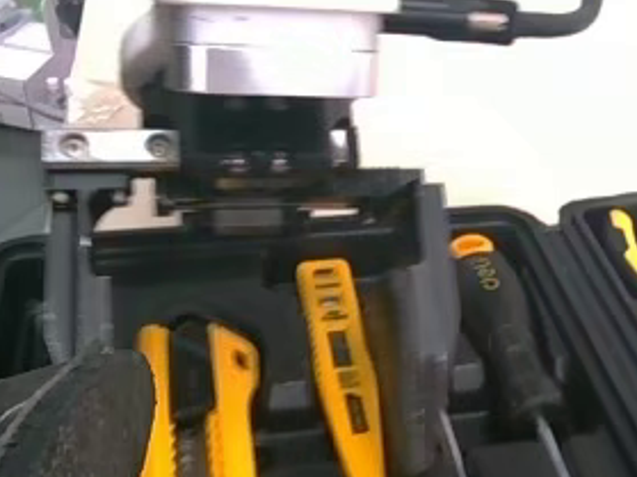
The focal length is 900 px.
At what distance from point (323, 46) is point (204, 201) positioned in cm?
6.3

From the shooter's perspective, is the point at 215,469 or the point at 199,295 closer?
the point at 215,469

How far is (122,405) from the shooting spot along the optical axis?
0.095 m

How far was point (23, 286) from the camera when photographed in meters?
0.302

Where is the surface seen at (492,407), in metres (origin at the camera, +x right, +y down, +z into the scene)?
(0.051, 0.050, 0.260)

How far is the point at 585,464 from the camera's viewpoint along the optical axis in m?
0.235

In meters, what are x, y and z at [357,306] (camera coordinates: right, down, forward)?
(0.013, 0.022, 0.291)

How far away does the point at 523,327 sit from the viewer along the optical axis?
0.274 meters

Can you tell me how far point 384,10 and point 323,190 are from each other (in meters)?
0.058

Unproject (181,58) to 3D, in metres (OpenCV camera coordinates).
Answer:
(-0.030, -0.040, 0.204)

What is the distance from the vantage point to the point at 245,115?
224mm

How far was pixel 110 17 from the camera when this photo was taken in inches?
20.69

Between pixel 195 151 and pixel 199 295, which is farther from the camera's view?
pixel 199 295

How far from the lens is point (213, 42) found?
0.202m

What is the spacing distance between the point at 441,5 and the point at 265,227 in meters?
0.081

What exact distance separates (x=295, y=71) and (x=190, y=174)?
45mm

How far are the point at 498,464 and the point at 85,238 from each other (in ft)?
0.408

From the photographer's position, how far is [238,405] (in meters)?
0.251

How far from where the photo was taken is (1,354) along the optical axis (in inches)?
10.88

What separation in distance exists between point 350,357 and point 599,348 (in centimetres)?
7.5
